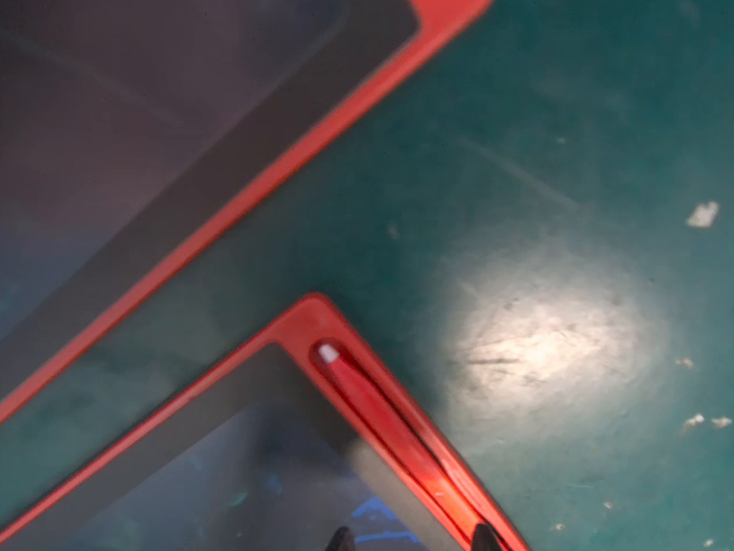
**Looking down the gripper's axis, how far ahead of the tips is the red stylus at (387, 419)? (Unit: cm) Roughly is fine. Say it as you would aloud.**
two centimetres

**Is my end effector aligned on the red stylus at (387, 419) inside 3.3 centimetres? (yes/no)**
yes

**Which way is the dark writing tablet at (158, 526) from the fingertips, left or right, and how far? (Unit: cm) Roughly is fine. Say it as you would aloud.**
seven centimetres left

